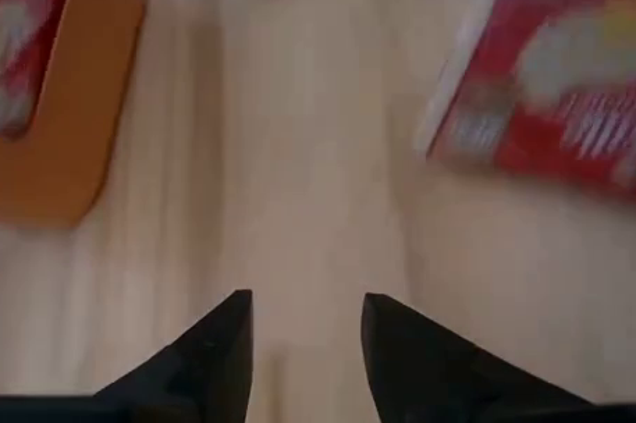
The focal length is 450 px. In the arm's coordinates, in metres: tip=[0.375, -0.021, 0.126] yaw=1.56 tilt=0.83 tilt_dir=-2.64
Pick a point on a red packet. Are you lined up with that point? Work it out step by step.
Red packet: at (581, 105)
Where the gripper would land if lowered vertically: (423, 359)
Offset right in the image ≈ 0.084 m
Offset up in the image ≈ 0.104 m
Image right, in the arm's axes = (cos(yaw), sin(yaw)) = (cos(1.56), sin(1.56)) = (0.011, 1.000)
Image up, in the arm's axes = (-sin(yaw), cos(yaw)) = (-1.000, 0.011)
Move = offset right × image right + offset up × image up = 0.084 × (0.011, 1.000) + 0.104 × (-1.000, 0.011) = (-0.103, 0.085) m
Target = tip + move = (0.375, -0.021) + (-0.103, 0.085) = (0.272, 0.064) m
Length of the move = √((-0.103)² + 0.085²) = 0.134 m
Lined up (within 0.02 m)? 0.134 ≥ 0.02, so no
